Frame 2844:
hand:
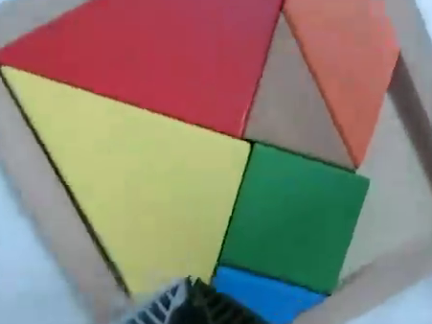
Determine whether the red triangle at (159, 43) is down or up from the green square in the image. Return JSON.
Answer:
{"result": "up"}
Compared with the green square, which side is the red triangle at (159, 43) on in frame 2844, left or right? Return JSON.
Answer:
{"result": "left"}
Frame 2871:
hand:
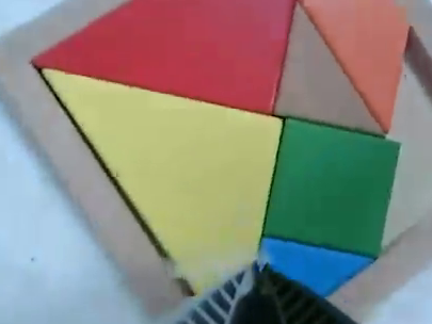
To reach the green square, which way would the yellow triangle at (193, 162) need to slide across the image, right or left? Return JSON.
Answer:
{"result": "right"}
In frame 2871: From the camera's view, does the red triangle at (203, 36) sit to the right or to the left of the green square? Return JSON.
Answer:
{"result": "left"}
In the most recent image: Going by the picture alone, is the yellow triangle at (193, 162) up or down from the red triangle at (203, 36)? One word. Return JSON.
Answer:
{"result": "down"}
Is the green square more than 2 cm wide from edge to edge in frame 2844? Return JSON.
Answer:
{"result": true}
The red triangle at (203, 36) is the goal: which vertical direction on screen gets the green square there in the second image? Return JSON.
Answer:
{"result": "up"}
